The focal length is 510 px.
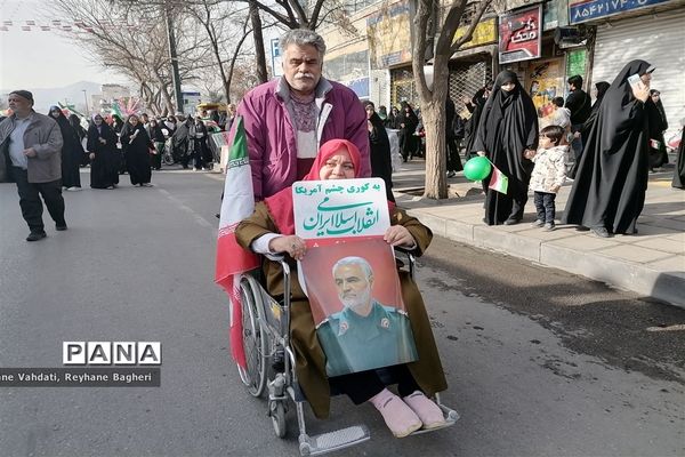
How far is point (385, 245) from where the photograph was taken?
2.44 m

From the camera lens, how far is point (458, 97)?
1744cm

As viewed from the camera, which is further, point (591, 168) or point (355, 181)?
point (591, 168)

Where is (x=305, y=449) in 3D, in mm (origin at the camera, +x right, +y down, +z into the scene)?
(-149, 886, 2037)

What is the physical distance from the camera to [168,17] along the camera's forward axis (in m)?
14.5

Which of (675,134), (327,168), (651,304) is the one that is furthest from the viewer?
(675,134)

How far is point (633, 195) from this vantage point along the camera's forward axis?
5215 mm

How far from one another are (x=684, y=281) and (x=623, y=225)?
5.02 ft

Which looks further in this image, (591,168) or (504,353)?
(591,168)

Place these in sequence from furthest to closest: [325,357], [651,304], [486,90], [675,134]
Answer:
[486,90] → [675,134] → [651,304] → [325,357]

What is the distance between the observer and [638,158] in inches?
205

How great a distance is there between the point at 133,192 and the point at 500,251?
8658mm

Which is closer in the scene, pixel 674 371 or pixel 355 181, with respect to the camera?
pixel 355 181

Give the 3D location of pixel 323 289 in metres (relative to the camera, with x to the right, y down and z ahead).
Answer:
(-0.09, 0.28, 2.30)

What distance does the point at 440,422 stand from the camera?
2143mm

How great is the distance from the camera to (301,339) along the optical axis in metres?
2.20

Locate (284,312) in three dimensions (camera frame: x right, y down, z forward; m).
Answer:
(-0.25, 0.36, 2.20)

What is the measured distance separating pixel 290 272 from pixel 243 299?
1.52ft

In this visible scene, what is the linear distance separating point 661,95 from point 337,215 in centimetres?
1158

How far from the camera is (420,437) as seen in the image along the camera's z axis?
238cm

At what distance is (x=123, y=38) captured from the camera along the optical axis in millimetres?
26734

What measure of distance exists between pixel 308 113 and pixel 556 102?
24.9ft

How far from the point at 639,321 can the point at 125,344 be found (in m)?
3.64
